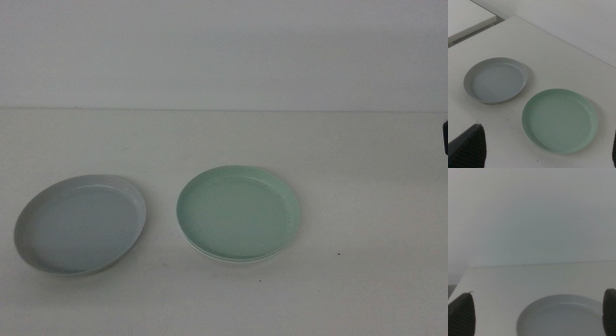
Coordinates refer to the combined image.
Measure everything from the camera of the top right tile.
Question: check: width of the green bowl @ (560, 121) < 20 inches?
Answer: Yes.

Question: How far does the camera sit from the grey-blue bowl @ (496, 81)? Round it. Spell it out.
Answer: Twenty-five inches.

